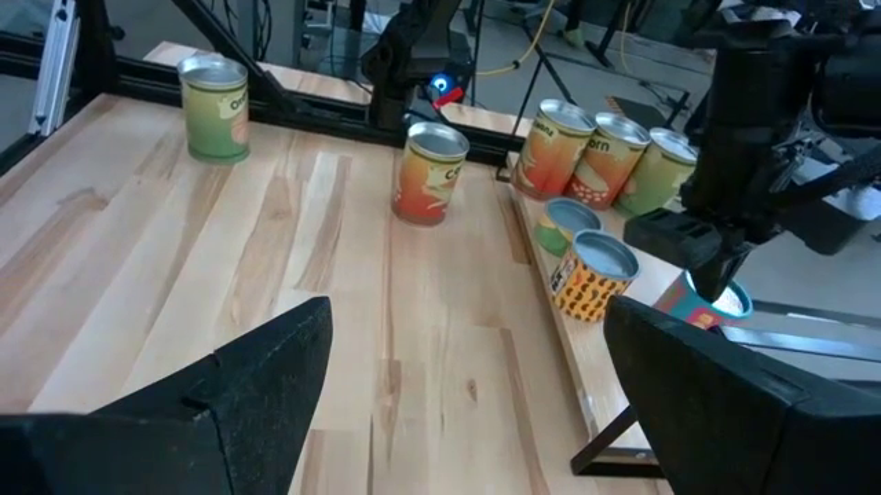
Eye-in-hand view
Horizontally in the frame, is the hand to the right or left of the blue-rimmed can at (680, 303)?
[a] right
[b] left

b

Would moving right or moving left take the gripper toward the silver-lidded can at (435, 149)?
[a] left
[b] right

a

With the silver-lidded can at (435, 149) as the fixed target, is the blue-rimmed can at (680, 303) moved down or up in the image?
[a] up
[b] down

a

